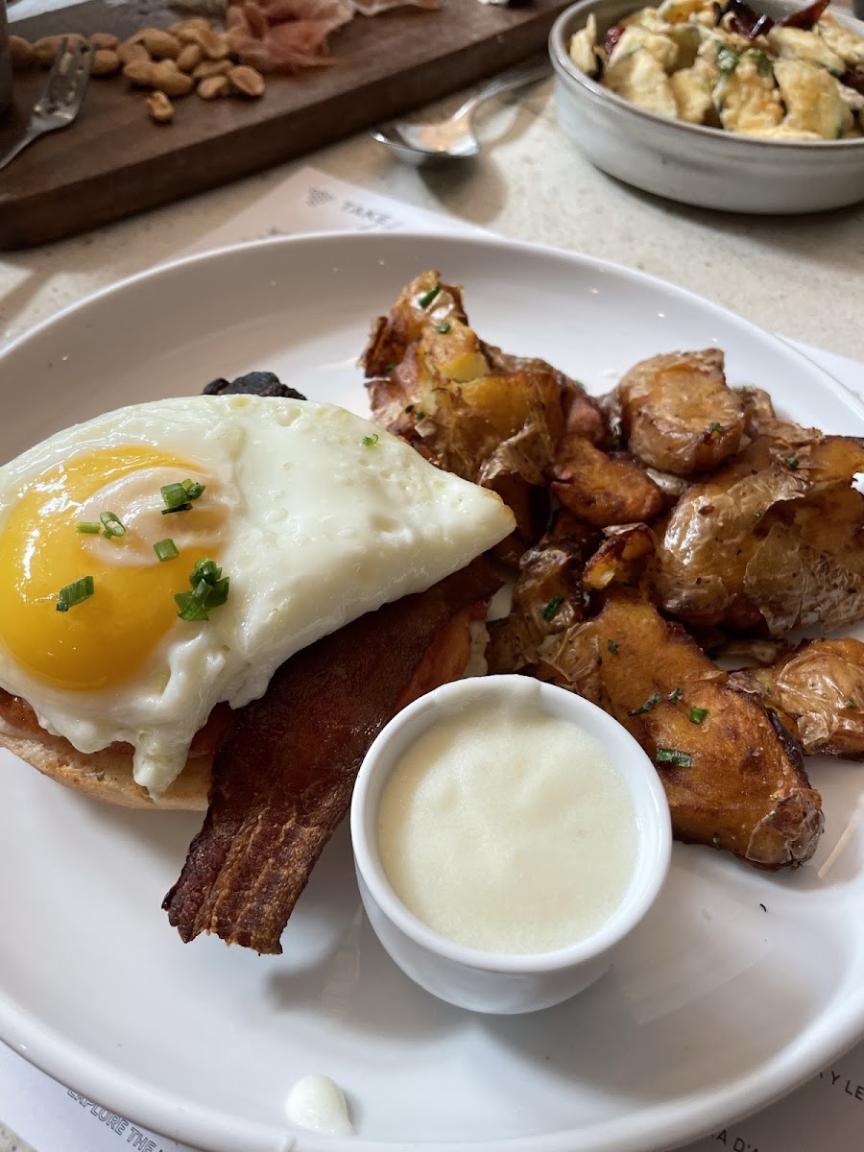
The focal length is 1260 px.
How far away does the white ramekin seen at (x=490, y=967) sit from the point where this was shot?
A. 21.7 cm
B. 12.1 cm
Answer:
A.
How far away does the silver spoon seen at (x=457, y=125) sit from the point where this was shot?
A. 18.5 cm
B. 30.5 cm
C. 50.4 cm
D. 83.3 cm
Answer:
C.
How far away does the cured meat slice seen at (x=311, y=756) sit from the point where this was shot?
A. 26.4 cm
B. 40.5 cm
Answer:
A.
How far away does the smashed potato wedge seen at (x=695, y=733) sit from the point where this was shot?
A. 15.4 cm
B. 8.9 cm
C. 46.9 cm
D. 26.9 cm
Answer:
D.
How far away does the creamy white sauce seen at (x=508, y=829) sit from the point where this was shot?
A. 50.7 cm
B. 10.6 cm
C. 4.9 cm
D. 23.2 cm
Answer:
D.
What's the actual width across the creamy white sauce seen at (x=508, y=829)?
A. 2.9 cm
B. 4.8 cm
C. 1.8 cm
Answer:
B.
